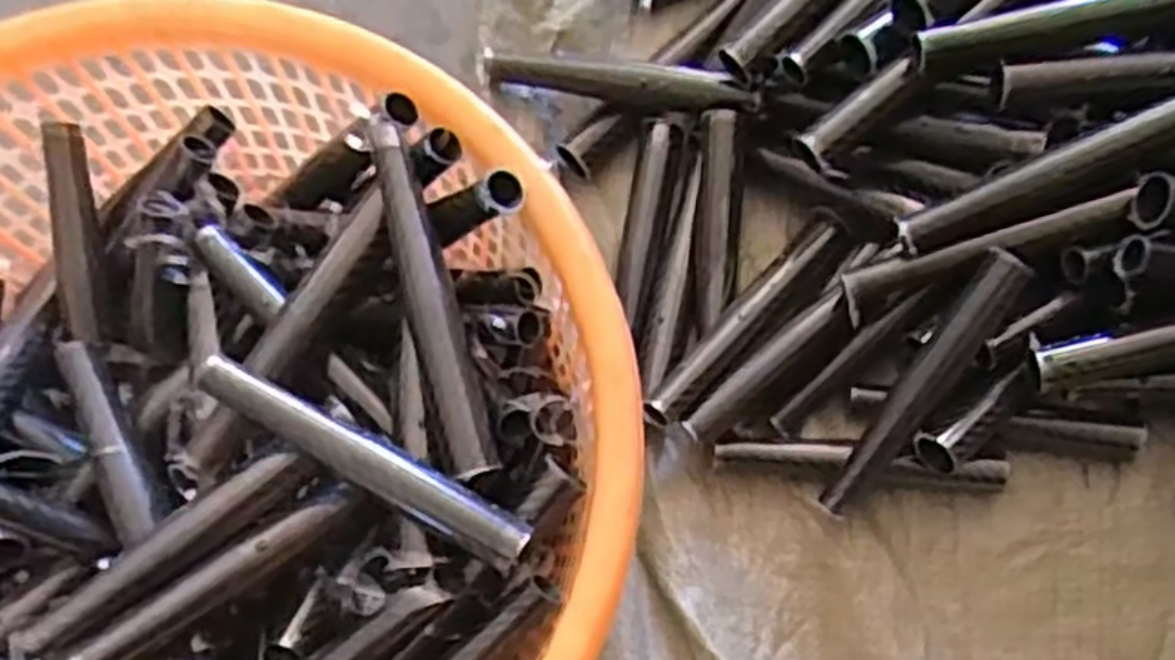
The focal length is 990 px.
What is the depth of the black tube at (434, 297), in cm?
42.8
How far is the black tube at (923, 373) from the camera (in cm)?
47.9
